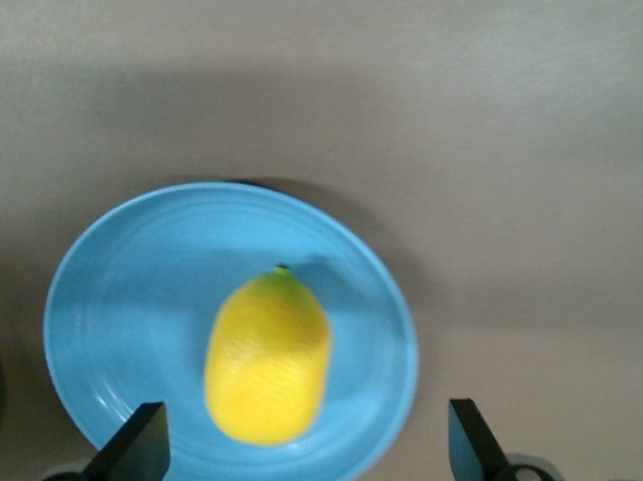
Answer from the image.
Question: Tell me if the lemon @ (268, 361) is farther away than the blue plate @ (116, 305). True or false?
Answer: false

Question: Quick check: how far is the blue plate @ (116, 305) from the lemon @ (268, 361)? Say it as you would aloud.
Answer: eleven centimetres

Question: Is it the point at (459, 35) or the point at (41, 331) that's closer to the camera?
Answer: the point at (459, 35)

